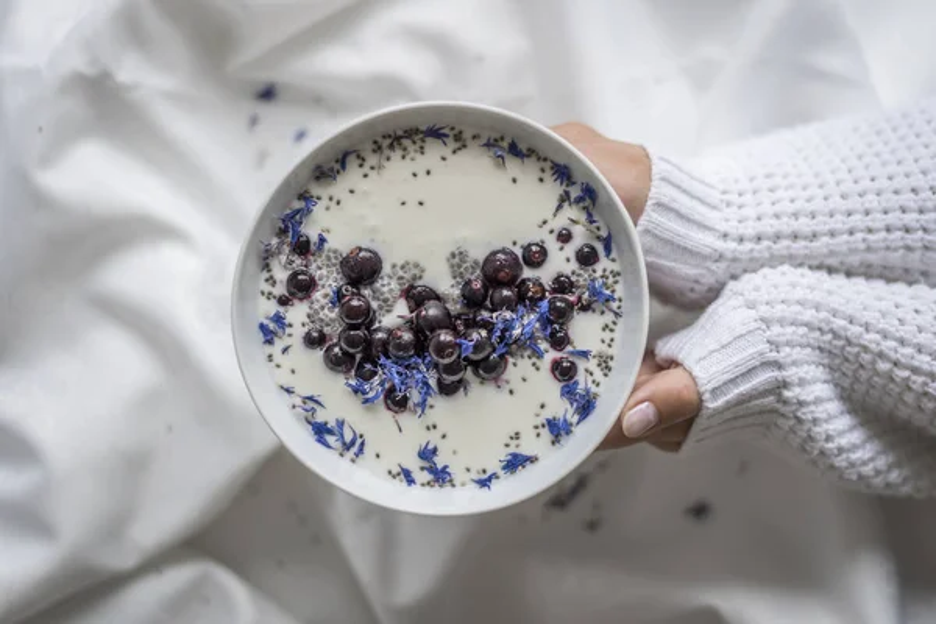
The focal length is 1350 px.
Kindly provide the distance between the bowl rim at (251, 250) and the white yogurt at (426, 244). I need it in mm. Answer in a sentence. The segment joining the bowl rim at (251, 250) and the white yogurt at (426, 244) has a length of 61 millimeters.
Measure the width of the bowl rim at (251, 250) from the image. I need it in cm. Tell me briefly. The bowl rim at (251, 250) is approximately 14.5 centimeters in width.
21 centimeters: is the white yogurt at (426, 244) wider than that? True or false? false
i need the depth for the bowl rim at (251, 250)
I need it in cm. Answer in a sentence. From the lens, the bowl rim at (251, 250) is about 47.1 centimeters away.
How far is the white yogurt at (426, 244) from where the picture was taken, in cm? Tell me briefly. The depth of the white yogurt at (426, 244) is 47.7 centimeters.
